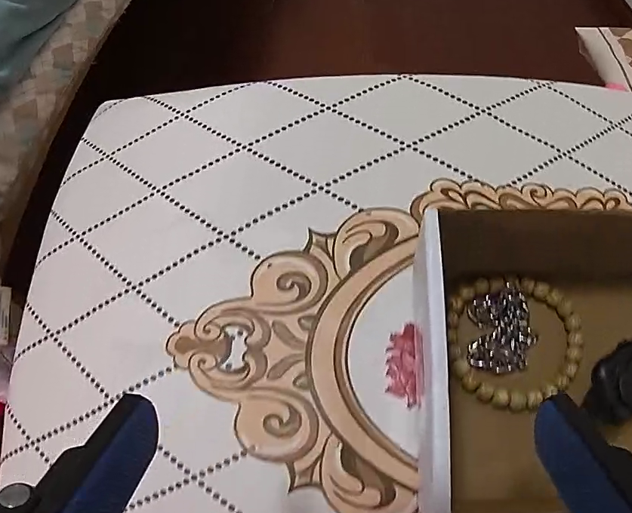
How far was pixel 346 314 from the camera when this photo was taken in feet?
0.786

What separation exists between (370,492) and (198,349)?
115 mm

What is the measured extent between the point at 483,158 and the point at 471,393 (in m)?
0.149

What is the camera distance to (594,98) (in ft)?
0.963

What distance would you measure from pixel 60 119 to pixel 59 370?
1.097 feet

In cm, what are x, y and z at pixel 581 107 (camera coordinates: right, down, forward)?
(19.5, -11.2, 29.0)

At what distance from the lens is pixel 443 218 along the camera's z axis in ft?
0.609

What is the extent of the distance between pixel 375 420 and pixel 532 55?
1.042 metres

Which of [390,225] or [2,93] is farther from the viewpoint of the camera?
[2,93]

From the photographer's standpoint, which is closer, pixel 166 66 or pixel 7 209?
pixel 7 209

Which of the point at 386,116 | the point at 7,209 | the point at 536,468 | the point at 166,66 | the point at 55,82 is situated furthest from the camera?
the point at 166,66

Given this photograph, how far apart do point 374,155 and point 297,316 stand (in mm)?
114

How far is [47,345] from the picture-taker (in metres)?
0.248

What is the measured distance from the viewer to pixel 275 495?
7.90 inches

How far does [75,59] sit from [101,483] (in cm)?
51.1

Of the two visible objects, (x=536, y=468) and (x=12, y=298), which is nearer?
(x=536, y=468)

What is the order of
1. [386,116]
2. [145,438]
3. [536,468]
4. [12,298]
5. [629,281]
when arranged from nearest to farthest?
[145,438] → [536,468] → [629,281] → [386,116] → [12,298]

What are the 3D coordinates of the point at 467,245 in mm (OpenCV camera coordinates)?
(69, -5, 204)

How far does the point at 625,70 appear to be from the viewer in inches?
23.62

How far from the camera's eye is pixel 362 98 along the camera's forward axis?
0.308 m

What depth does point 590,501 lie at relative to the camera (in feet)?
0.235

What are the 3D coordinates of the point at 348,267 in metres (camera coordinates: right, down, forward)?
(0.018, 0.006, 0.252)

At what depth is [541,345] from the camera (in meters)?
0.216
